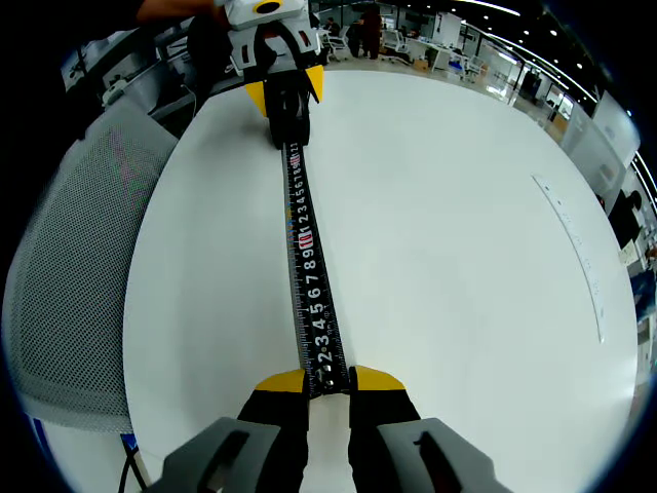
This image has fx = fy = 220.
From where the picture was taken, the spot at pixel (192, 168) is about 22.5 cm away.
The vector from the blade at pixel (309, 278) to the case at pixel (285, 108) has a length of 19.1 cm.
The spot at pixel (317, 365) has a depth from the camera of 10.7 cm.
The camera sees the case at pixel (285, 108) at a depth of 19.2 cm.
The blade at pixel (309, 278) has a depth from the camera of 13.3 cm.
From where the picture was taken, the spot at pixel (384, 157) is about 21.3 cm away.
